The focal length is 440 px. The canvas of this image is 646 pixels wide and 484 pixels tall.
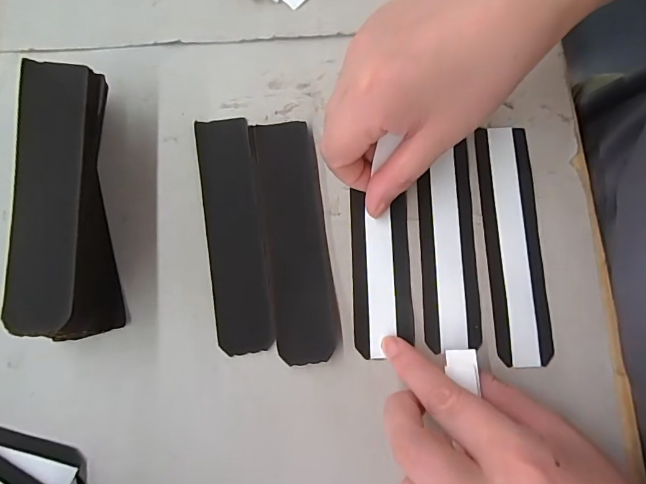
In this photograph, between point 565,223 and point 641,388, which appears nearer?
point 641,388

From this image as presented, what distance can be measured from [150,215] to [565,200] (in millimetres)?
247

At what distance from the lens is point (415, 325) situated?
0.811 feet

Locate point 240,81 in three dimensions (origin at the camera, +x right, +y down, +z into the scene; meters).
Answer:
(-0.052, -0.102, 0.278)

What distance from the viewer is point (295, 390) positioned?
241 millimetres

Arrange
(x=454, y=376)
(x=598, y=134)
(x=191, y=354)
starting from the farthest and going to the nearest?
1. (x=598, y=134)
2. (x=191, y=354)
3. (x=454, y=376)

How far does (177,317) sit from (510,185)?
21.3 centimetres

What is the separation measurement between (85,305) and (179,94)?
13.9cm

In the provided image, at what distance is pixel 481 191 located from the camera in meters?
0.259

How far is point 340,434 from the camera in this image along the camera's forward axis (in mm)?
247

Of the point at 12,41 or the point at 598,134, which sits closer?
the point at 12,41

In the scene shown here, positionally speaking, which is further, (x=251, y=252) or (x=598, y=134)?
(x=598, y=134)

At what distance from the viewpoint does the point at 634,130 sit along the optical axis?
10.65 inches

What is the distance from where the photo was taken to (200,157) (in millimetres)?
268

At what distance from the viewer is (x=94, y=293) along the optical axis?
233mm

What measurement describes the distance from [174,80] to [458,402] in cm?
24.8

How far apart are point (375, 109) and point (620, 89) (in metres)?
0.250

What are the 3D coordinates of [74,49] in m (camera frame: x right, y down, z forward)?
(-0.159, -0.124, 0.281)

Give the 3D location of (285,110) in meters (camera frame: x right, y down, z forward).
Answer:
(-0.024, -0.083, 0.274)

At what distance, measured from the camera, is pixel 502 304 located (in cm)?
25.1

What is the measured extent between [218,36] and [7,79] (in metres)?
0.137

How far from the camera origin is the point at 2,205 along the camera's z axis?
0.864 ft

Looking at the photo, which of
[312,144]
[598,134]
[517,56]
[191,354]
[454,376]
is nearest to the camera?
[517,56]
